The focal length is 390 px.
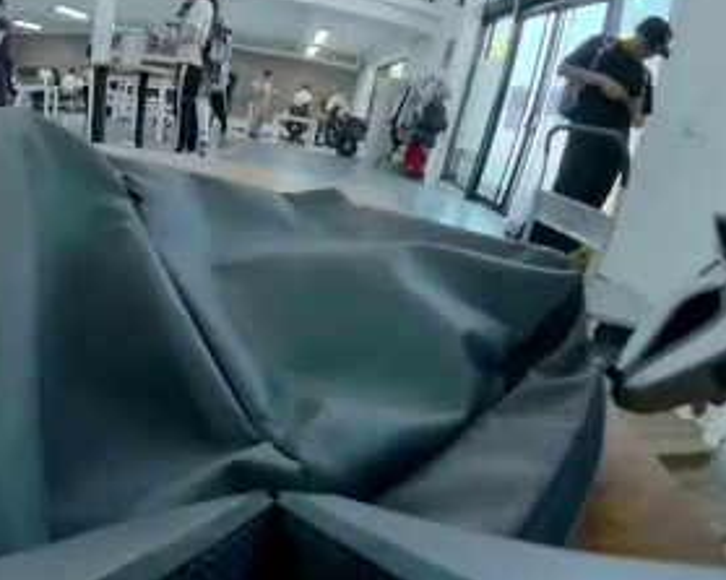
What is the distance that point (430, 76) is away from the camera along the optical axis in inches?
208.66

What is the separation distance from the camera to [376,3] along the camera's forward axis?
17.070ft

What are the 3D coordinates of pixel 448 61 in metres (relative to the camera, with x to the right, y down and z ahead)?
(1.322, -3.215, 5.226)

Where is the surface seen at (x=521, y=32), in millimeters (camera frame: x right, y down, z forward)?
(1998, -3007, 4212)

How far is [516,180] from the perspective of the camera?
4.261 m

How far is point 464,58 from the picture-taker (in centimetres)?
503.5

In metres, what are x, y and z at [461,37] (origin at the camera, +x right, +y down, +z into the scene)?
(1.467, -3.395, 4.916)

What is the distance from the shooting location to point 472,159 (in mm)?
5089

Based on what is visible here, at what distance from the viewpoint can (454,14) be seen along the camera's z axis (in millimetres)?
5099

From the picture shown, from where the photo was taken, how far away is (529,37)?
412.6 cm

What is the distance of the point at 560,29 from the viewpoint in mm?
3641

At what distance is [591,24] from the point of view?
129.31 inches
